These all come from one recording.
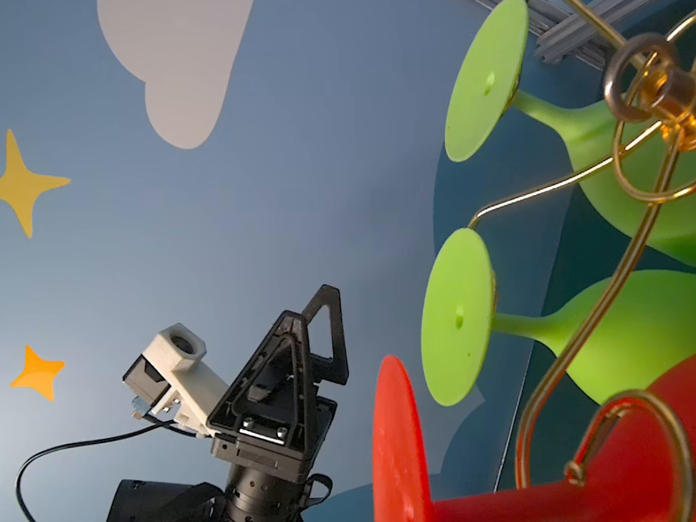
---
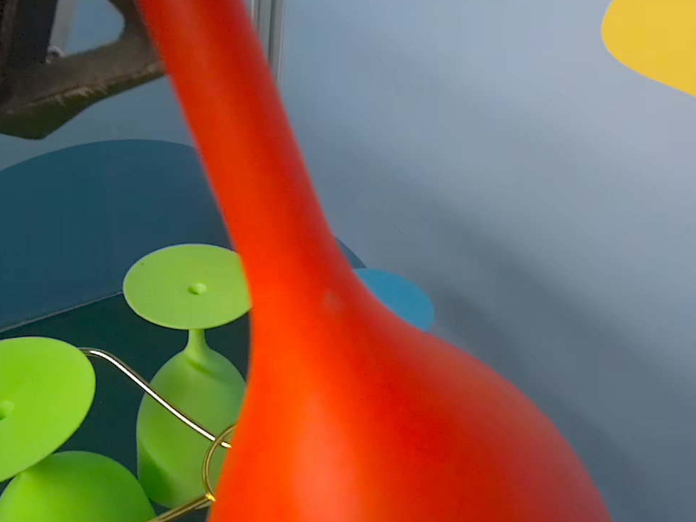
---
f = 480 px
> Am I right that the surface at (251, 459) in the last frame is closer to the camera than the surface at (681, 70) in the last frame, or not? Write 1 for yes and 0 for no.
1
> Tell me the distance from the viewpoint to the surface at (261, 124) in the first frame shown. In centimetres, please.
68.4
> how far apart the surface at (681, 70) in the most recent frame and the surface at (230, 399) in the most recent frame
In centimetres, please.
42.2
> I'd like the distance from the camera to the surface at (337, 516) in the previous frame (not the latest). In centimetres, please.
72.5
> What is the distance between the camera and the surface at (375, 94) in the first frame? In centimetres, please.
71.0
